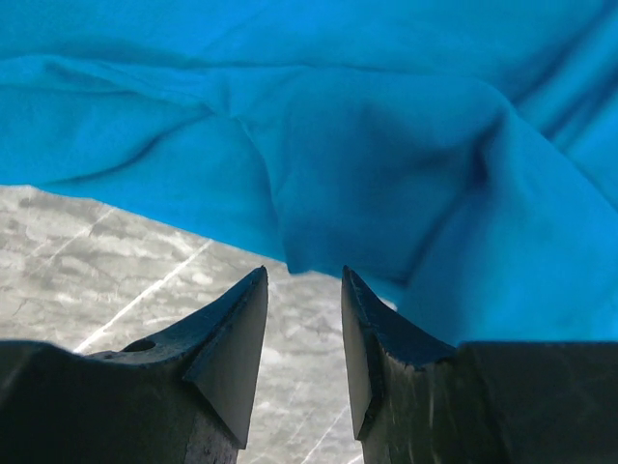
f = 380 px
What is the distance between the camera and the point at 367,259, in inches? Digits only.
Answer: 6.7
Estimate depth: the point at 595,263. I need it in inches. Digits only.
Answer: 5.7
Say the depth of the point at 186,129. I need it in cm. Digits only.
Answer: 14.8
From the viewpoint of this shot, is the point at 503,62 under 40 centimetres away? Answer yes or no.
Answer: yes
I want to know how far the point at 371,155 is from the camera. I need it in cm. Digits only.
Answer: 15.5
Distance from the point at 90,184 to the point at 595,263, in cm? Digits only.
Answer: 19.5
